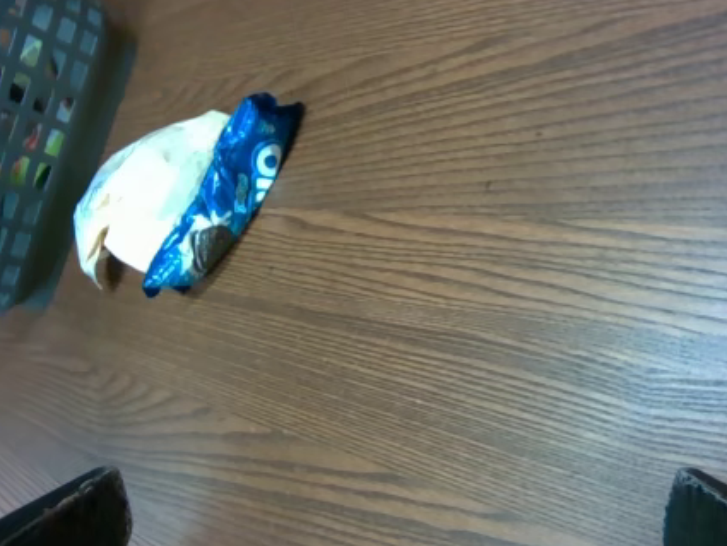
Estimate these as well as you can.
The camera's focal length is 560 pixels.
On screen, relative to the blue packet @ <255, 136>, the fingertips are lower.
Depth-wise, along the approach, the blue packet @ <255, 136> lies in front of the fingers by 0.355 metres.
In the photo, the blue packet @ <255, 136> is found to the left of the gripper.
